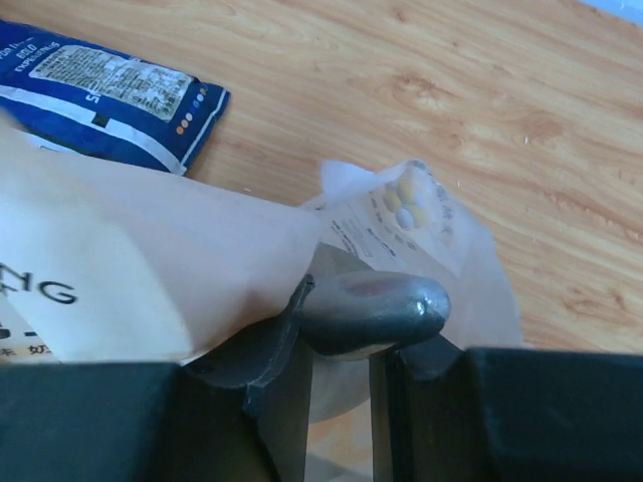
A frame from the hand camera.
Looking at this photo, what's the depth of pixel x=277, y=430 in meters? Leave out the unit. 0.079
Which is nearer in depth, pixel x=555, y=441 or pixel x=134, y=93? pixel x=555, y=441
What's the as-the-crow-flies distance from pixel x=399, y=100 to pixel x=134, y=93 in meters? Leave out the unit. 0.209
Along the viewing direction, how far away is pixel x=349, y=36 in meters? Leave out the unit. 0.377
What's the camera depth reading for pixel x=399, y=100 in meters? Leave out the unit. 0.368
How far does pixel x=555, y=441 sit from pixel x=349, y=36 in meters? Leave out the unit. 0.398
